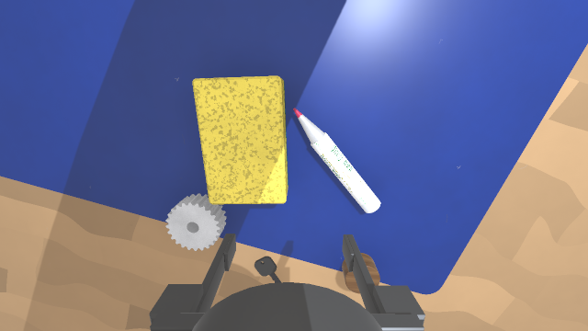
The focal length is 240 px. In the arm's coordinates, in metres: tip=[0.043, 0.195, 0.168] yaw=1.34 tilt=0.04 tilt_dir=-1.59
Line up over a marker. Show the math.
Marker: pixel (339, 165)
Going straight down, the gripper lands at: (294, 179)
Offset right in the picture ≈ 0.041 m
Offset up in the picture ≈ 0.022 m
Picture right, in the arm's axes = (cos(yaw), sin(yaw)) = (cos(1.34), sin(1.34)) = (0.229, 0.973)
Picture up, in the arm's axes = (-sin(yaw), cos(yaw)) = (-0.973, 0.229)
Move = offset right × picture right + offset up × picture up = 0.041 × (0.229, 0.973) + 0.022 × (-0.973, 0.229) = (-0.012, 0.045) m
Goal = tip + move = (0.043, 0.195) + (-0.012, 0.045) = (0.031, 0.240) m
Distance to move = √((-0.012)² + 0.045²) = 0.047 m
Already lined up (within 0.02 m)? 0.047 ≥ 0.02, so no
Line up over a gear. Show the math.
Gear: pixel (199, 214)
Going straight down, the gripper lands at: (294, 179)
Offset right in the picture ≈ -0.094 m
Offset up in the picture ≈ -0.032 m
Picture right, in the arm's axes = (cos(yaw), sin(yaw)) = (cos(1.34), sin(1.34)) = (0.229, 0.973)
Picture up, in the arm's axes = (-sin(yaw), cos(yaw)) = (-0.973, 0.229)
Move = offset right × picture right + offset up × picture up = -0.094 × (0.229, 0.973) + (-0.032) × (-0.973, 0.229) = (0.010, -0.099) m
Goal = tip + move = (0.043, 0.195) + (0.010, -0.099) = (0.053, 0.096) m
Distance to move = √(0.010² + (-0.099)²) = 0.100 m
Already lined up (within 0.02 m)? 0.100 ≥ 0.02, so no
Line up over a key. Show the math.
Key: pixel (266, 268)
Going straight down, the gripper lands at: (294, 179)
Offset right in the picture ≈ -0.031 m
Offset up in the picture ≈ -0.110 m
Picture right, in the arm's axes = (cos(yaw), sin(yaw)) = (cos(1.34), sin(1.34)) = (0.229, 0.973)
Picture up, in the arm's axes = (-sin(yaw), cos(yaw)) = (-0.973, 0.229)
Move = offset right × picture right + offset up × picture up = -0.031 × (0.229, 0.973) + (-0.110) × (-0.973, 0.229) = (0.100, -0.055) m
Goal = tip + move = (0.043, 0.195) + (0.100, -0.055) = (0.143, 0.140) m
Distance to move = √(0.100² + (-0.055)²) = 0.114 m
Already lined up (within 0.02 m)? 0.114 ≥ 0.02, so no
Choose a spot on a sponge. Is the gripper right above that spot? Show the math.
Sponge: pixel (243, 139)
Going straight down, the gripper lands at: (294, 179)
Offset right in the picture ≈ -0.044 m
Offset up in the picture ≈ 0.047 m
Picture right, in the arm's axes = (cos(yaw), sin(yaw)) = (cos(1.34), sin(1.34)) = (0.229, 0.973)
Picture up, in the arm's axes = (-sin(yaw), cos(yaw)) = (-0.973, 0.229)
Move = offset right × picture right + offset up × picture up = -0.044 × (0.229, 0.973) + 0.047 × (-0.973, 0.229) = (-0.056, -0.032) m
Goal = tip + move = (0.043, 0.195) + (-0.056, -0.032) = (-0.013, 0.163) m
Distance to move = √((-0.056)² + (-0.032)²) = 0.064 m
Lined up (within 0.02 m)? 0.064 ≥ 0.02, so no
